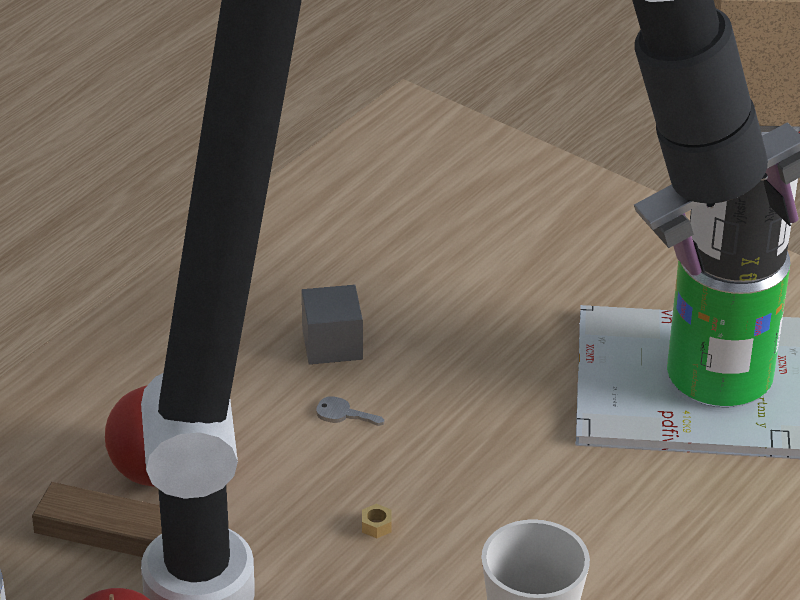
The real-world distance between the cube located at (332, 324) and the nut located at (376, 515) is approximately 0.16 metres.
The distance from the camera to the nut located at (376, 515) is 1.57 metres.
Looking through the camera, the key located at (343, 411) is about 1.65 metres away.
The distance from the camera to the cube located at (332, 324) is 1.67 metres.
Seen from the camera, the block located at (97, 519) lies at a depth of 1.54 metres.
The distance separating the block located at (97, 519) and the key located at (343, 411) is roughly 0.20 metres.
